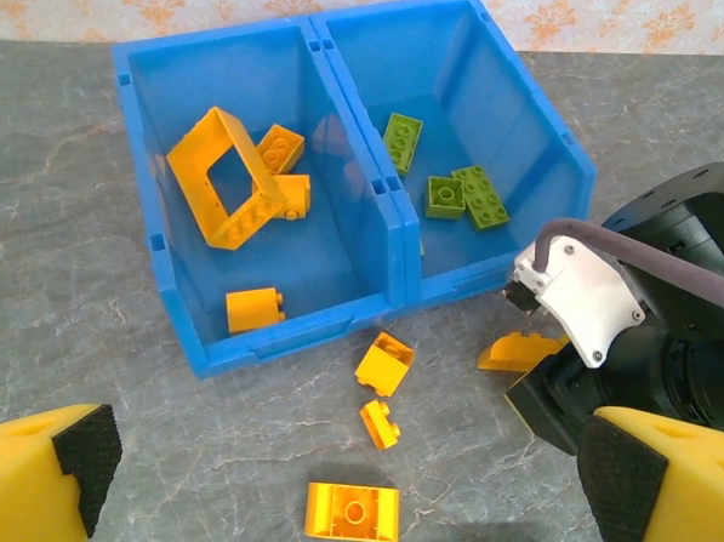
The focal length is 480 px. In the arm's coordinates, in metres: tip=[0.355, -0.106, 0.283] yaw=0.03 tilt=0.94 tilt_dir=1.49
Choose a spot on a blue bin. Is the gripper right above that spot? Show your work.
Blue bin: pixel (289, 330)
Where the gripper would land: (298, 479)
Error right in the picture ≈ -0.011 m
Error up in the picture ≈ 0.090 m
Picture right, in the arm's axes = (cos(yaw), sin(yaw)) = (cos(0.03), sin(0.03)) = (1.000, 0.030)
Picture up, in the arm's axes = (-sin(yaw), cos(yaw)) = (-0.030, 1.000)
Move = error right × picture right + error up × picture up = -0.011 × (1.000, 0.030) + 0.090 × (-0.030, 1.000) = (-0.014, 0.090) m
Goal = tip + move = (0.355, -0.106) + (-0.014, 0.090) = (0.341, -0.016) m
Length of the move = √((-0.014)² + 0.090²) = 0.091 m
Lined up (within 0.02 m)? 0.091 ≥ 0.02, so no
